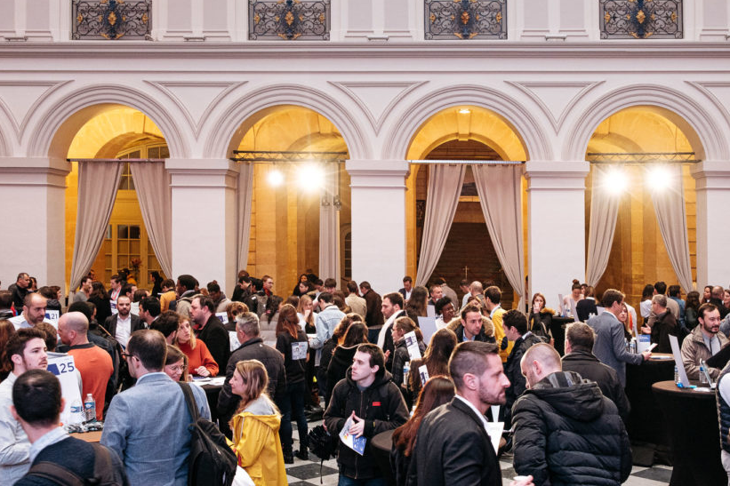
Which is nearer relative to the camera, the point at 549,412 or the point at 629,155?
the point at 549,412

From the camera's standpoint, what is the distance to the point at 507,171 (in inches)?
485

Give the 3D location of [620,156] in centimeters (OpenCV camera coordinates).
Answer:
(442, -149, 1270)

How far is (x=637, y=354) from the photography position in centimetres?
641

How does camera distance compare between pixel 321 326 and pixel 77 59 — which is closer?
pixel 321 326

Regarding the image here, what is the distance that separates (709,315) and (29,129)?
1039 centimetres

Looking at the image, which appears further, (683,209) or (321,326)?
(683,209)

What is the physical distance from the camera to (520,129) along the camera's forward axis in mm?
11788

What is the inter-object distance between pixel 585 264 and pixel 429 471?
1024 centimetres

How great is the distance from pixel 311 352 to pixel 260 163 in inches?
233

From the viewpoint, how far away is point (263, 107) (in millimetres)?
11958

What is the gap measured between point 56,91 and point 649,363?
32.3ft

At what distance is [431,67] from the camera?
11785mm

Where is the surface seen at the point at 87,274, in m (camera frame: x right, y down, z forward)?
(-4.64, 0.52, 12.68)

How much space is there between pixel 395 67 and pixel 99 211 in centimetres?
546

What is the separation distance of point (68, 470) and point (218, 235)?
9.66 metres

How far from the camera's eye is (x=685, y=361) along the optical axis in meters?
5.84

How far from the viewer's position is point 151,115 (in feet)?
39.7

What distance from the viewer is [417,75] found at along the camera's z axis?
38.7 feet

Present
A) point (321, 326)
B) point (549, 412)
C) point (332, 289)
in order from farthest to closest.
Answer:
point (332, 289) → point (321, 326) → point (549, 412)

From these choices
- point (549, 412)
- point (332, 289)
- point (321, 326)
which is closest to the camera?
point (549, 412)

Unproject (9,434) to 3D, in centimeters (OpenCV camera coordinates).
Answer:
(-181, 97, 389)

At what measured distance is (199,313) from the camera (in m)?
7.15
